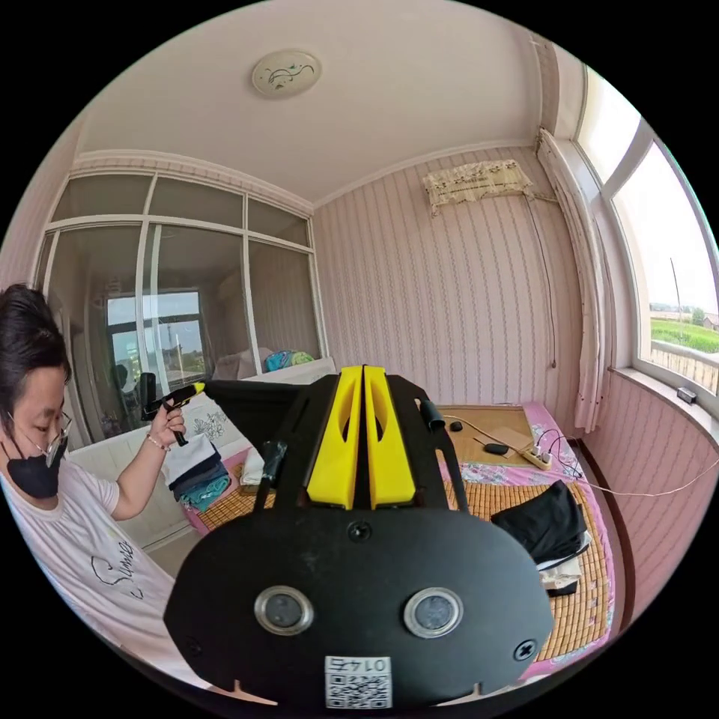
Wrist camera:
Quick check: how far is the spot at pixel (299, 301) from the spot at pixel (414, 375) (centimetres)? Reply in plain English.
The distance from the spot at pixel (299, 301) to the spot at pixel (414, 375) is 187.0 centimetres.
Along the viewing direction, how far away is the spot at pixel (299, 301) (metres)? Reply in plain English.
The spot at pixel (299, 301) has a depth from the camera of 2.849 metres.
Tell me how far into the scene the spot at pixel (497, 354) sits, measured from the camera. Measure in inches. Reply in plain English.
In this image, the depth of the spot at pixel (497, 354) is roughly 73.7 inches.
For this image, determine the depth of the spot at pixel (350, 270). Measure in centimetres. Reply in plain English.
The distance between the lens and the spot at pixel (350, 270) is 256.9 centimetres.
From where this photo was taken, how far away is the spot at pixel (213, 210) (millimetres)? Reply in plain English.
Measured from the camera, the spot at pixel (213, 210) is 1613 millimetres away.
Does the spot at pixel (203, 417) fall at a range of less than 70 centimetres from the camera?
no
